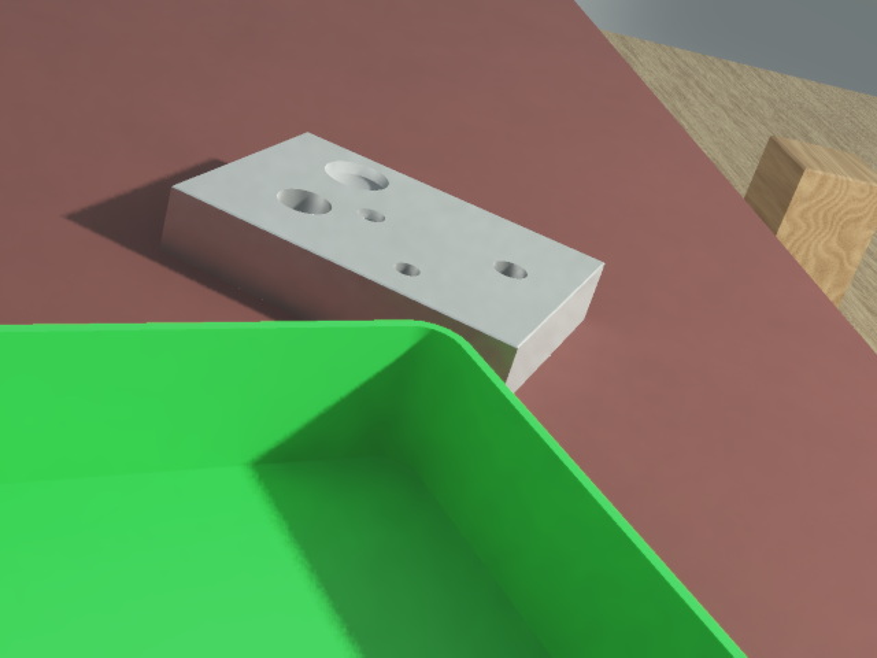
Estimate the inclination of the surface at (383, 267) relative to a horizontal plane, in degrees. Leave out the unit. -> 0
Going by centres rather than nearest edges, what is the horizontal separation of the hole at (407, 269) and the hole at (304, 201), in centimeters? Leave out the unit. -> 5.1
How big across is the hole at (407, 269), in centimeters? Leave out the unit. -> 0.9
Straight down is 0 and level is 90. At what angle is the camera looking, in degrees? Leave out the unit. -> 63
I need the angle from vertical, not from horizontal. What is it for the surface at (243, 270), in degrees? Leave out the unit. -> 0
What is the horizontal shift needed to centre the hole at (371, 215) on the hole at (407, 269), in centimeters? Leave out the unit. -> 4.0
